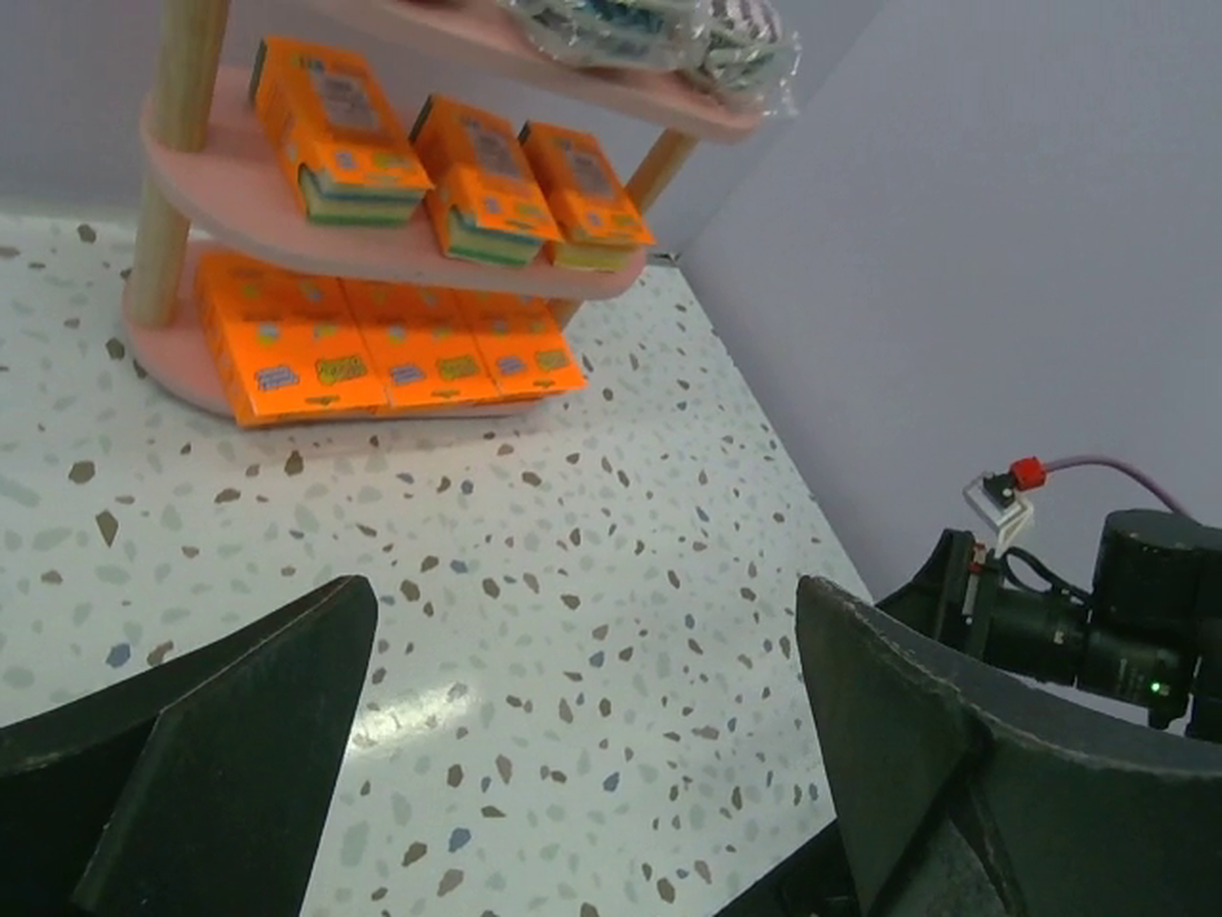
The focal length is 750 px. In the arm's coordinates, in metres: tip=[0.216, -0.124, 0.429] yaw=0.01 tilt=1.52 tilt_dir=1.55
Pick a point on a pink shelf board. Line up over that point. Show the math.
Pink shelf board: pixel (231, 186)
Spot straight below the gripper: (235, 888)
Error right in the image ≈ -0.135 m
Error up in the image ≈ 0.343 m
Image right, in the arm's axes = (cos(yaw), sin(yaw)) = (cos(0.01), sin(0.01)) = (1.000, 0.010)
Image up, in the arm's axes = (-sin(yaw), cos(yaw)) = (-0.010, 1.000)
Move = error right * image right + error up * image up = -0.135 * (1.000, 0.010) + 0.343 * (-0.010, 1.000) = (-0.138, 0.342) m
Target = tip + move = (0.216, -0.124) + (-0.138, 0.342) = (0.078, 0.218) m
Distance to move = sqrt((-0.138)^2 + 0.342^2) = 0.369 m
Lined up before moving (within 0.02 m)? 0.369 >= 0.02, so no
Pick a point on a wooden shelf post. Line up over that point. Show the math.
Wooden shelf post: pixel (197, 62)
Spot straight below the gripper: (235, 888)
Error right in the image ≈ -0.165 m
Error up in the image ≈ 0.352 m
Image right, in the arm's axes = (cos(yaw), sin(yaw)) = (cos(0.01), sin(0.01)) = (1.000, 0.010)
Image up, in the arm's axes = (-sin(yaw), cos(yaw)) = (-0.010, 1.000)
Move = error right * image right + error up * image up = -0.165 * (1.000, 0.010) + 0.352 * (-0.010, 1.000) = (-0.169, 0.350) m
Target = tip + move = (0.216, -0.124) + (-0.169, 0.350) = (0.047, 0.226) m
Distance to move = sqrt((-0.169)^2 + 0.350^2) = 0.389 m
Lined up before moving (within 0.02 m)? 0.389 >= 0.02, so no
